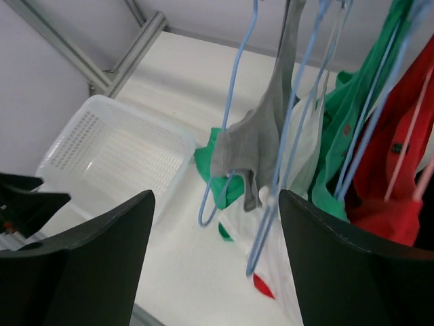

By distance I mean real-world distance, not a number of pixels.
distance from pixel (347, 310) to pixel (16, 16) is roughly thirty-one inches
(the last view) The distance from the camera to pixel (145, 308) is twenty-two inches.
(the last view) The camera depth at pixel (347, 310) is three inches.
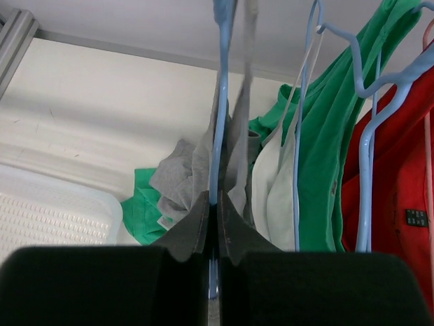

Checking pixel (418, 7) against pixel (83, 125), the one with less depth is pixel (418, 7).
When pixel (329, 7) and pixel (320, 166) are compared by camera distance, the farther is pixel (329, 7).
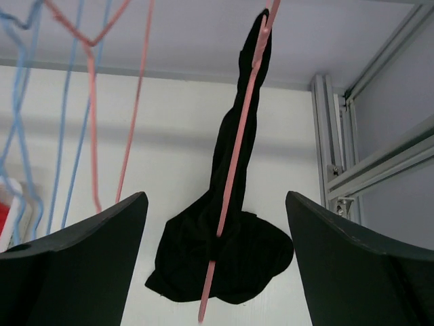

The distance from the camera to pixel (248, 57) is thirteen inches.
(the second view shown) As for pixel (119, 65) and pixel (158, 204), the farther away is pixel (119, 65).
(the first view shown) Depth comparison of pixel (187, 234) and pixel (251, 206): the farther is pixel (187, 234).
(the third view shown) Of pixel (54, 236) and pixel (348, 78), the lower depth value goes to pixel (54, 236).
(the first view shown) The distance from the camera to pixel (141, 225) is five inches.
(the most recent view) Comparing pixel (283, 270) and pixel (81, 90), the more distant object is pixel (81, 90).
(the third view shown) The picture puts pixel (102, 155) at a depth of twenty-five inches.
